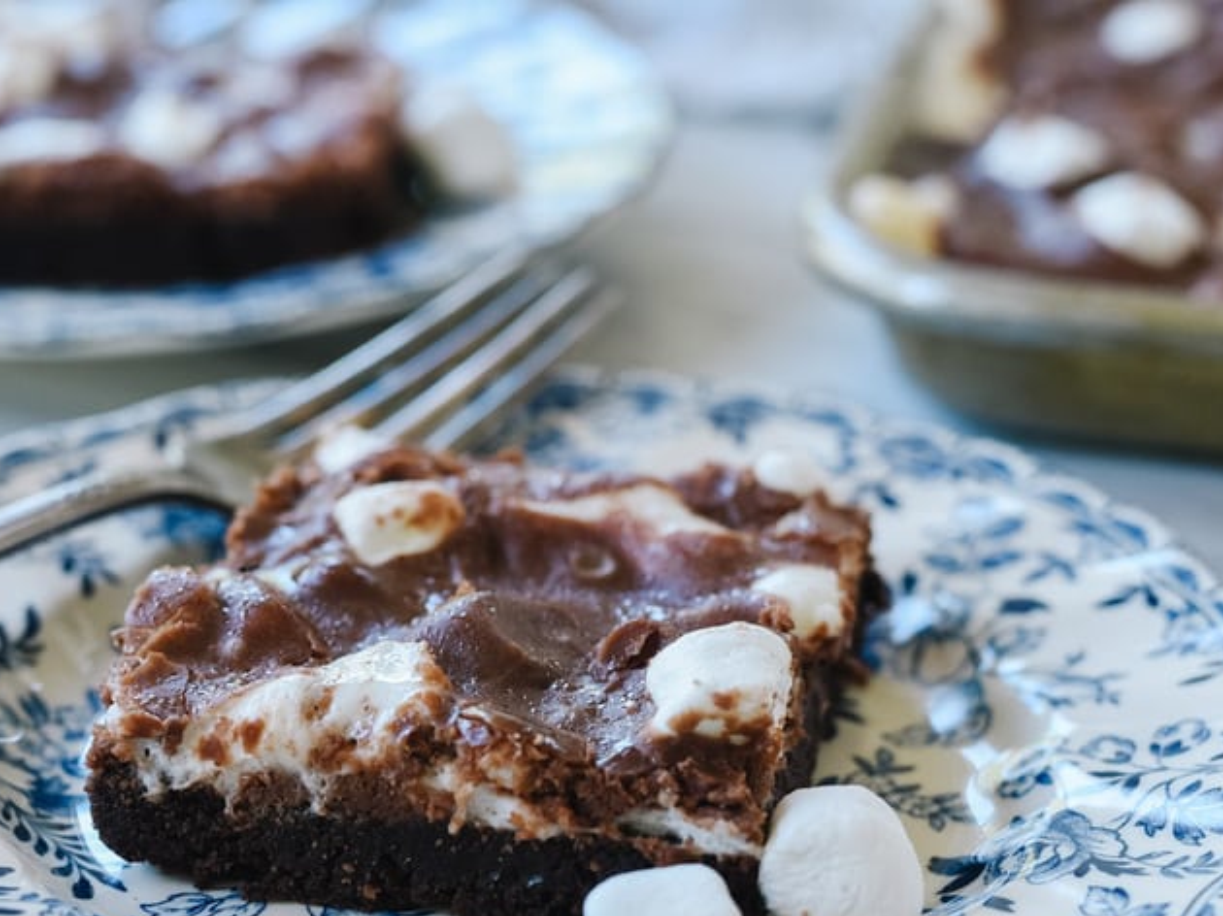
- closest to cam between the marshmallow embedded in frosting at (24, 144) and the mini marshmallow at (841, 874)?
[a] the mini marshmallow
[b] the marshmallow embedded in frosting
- a
